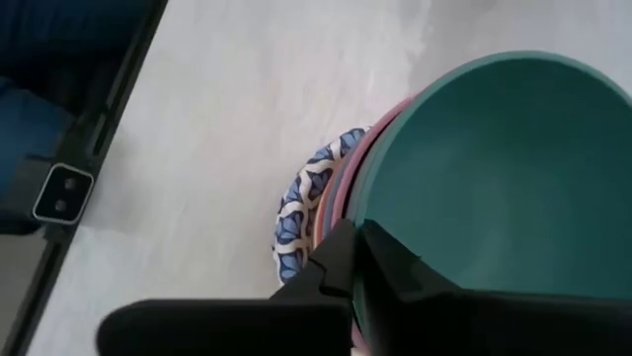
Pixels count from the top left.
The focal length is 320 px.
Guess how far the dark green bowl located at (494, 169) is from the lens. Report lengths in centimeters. The depth is 15.2 cm.
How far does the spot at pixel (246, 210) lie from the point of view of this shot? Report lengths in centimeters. Its depth is about 29.0 cm.
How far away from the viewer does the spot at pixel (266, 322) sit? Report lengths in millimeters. Close to 34 mm.
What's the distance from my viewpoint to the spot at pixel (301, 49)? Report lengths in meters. 0.335 m, roughly.
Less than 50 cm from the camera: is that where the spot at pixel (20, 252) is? yes
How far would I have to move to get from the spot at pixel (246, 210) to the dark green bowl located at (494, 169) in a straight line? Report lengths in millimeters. Somewhere around 206 mm.
